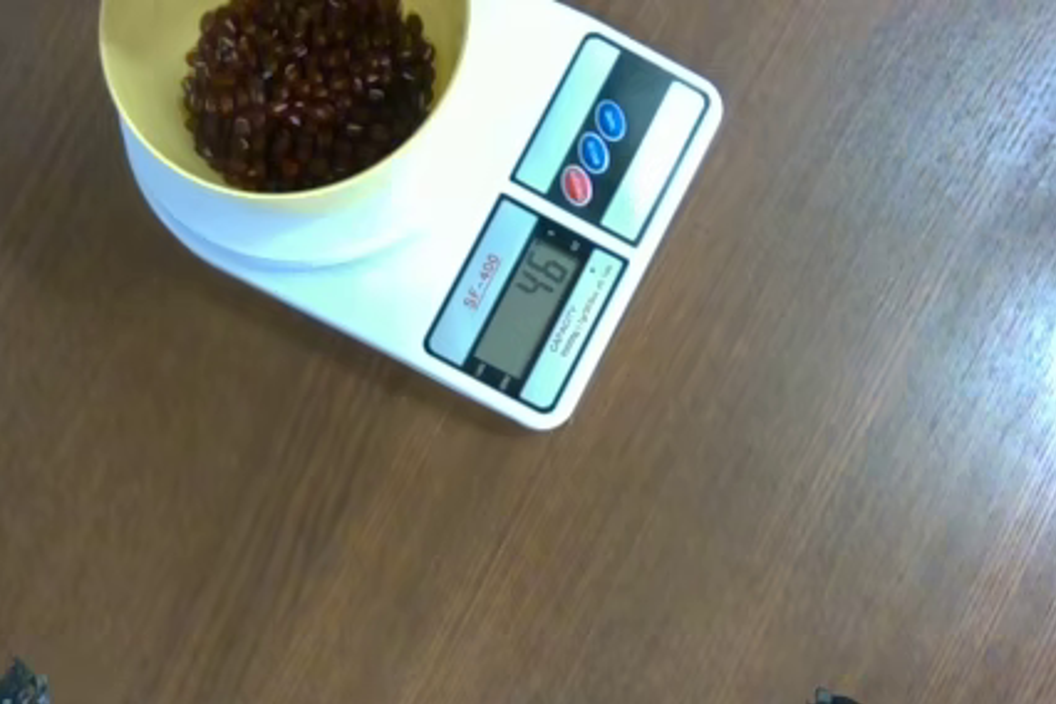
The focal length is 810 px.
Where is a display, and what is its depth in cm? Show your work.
Position in the image: (539, 286)
Edge pixels: (497, 369), (556, 249)
Size in the image = √((556 - 497)² + (369 - 249)²) = 134 px
Real size ≈ 5.1 cm
Depth = focal length × real size / size in the image = 810 × 5.1 / 134 = 30.8 cm
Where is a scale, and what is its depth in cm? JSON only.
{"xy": [472, 271], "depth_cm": 30.6}
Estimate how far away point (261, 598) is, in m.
0.32
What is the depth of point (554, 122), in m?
0.31
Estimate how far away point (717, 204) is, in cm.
32.4
